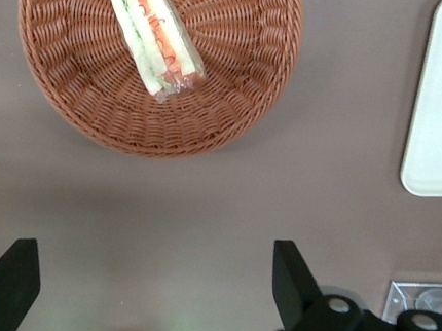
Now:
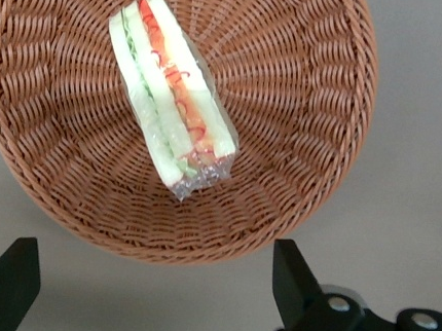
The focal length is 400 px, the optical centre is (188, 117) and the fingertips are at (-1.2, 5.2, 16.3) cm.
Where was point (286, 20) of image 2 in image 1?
out of view
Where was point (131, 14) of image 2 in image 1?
out of view
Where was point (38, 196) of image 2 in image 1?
[65, 113]
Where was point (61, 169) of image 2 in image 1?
[80, 94]
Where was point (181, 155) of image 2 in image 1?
[160, 75]
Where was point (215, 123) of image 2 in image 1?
[181, 53]
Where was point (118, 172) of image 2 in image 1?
[121, 96]
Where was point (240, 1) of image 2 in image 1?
out of view
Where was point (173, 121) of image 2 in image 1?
[154, 52]
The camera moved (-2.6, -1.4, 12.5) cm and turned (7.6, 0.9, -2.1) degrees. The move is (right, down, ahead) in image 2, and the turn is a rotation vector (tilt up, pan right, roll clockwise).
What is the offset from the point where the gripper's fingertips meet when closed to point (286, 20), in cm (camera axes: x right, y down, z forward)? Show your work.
Same point in image 1: out of view, so can't triangulate
Depth ≈ 32.4 cm
Right of the camera = (x − centre x) × depth ÷ focal length = (286 − 188) × 32.4 ÷ 400 = 7.9 cm
Down from the camera = (y − centre y) × depth ÷ focal length = (20 − 117) × 32.4 ÷ 400 = -7.9 cm
Offset = (right, down, depth) − fingertips = (7.9, -7.9, 32.4) − (-1.2, 5.2, 16.3) = (9.1, -13.1, 16.1) cm
Between the fingers? no
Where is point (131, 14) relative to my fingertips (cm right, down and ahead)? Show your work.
Same point in image 1: out of view, so can't triangulate
Depth ≈ 29.6 cm
Right of the camera = (x − centre x) × depth ÷ focal length = (131 − 188) × 29.6 ÷ 400 = -4.2 cm
Down from the camera = (y − centre y) × depth ÷ focal length = (14 − 117) × 29.6 ÷ 400 = -7.6 cm
Offset = (right, down, depth) − fingertips = (-4.2, -7.6, 29.6) − (-1.2, 5.2, 16.3) = (-3.0, -12.8, 13.3) cm
Between the fingers? no
